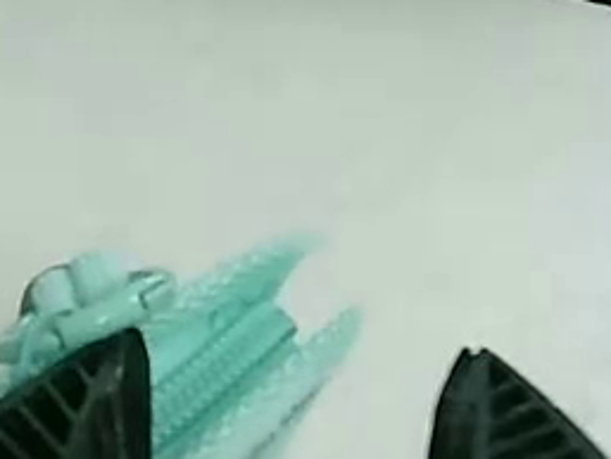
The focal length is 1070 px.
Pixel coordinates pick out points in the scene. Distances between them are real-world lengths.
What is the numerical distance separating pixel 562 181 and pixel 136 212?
12.7 centimetres

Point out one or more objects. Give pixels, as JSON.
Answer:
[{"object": "floppy translucent pouch", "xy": [248, 322]}]

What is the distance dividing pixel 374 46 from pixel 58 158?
0.348ft

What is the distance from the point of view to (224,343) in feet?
0.541

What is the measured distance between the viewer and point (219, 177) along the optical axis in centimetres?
31.7

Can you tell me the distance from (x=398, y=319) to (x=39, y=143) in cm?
11.8

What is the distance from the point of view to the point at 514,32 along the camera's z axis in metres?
0.350

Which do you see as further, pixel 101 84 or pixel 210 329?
pixel 101 84

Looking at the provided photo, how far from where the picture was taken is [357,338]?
29.9 centimetres

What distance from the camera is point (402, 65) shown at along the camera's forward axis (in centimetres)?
34.1

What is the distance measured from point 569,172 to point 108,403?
0.765 ft

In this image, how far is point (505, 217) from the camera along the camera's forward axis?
32.1cm

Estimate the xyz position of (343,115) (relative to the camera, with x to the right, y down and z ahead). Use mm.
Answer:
(12, -35, 330)

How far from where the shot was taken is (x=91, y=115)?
32.2 cm

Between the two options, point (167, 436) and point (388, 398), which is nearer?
point (167, 436)

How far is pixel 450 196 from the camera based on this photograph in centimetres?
32.2

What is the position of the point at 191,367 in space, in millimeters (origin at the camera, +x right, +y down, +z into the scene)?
(-17, 21, 161)
